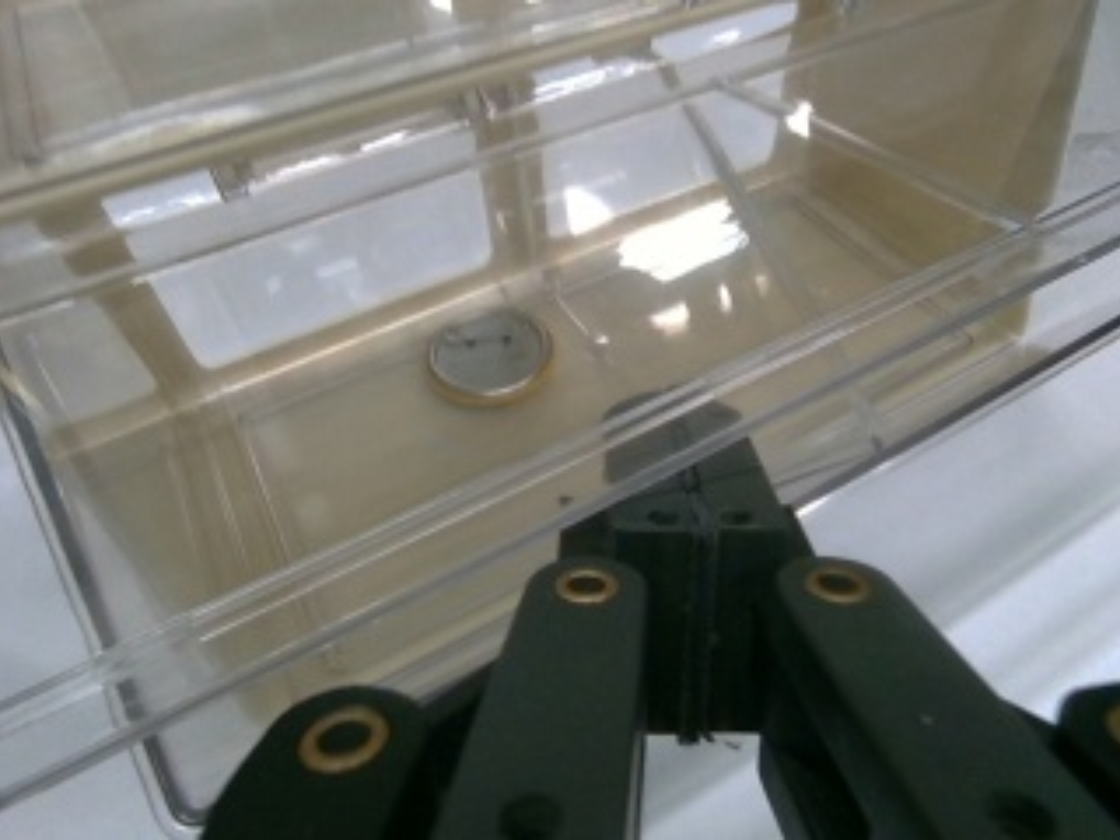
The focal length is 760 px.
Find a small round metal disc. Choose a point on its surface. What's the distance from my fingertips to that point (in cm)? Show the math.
Where the fingertips would meet: pixel (653, 470), depth ~ 11.4 cm
Small round metal disc: pixel (491, 358), depth ~ 25.8 cm
Ahead = object depth - fingertip depth = 25.8 - 11.4 = 14.4 cm
Right of the fingertips ~ -4.2 cm
Down from the fingertips ~ -2.8 cm
Total distance = sqrt(ahead**2 + right**2 + down**2) = sqrt(14.4**2 + (-4.2)**2 + (-2.8)**2) = 15.3 cm
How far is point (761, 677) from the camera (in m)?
0.080
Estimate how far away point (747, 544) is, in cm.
8.1
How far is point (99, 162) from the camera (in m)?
0.113
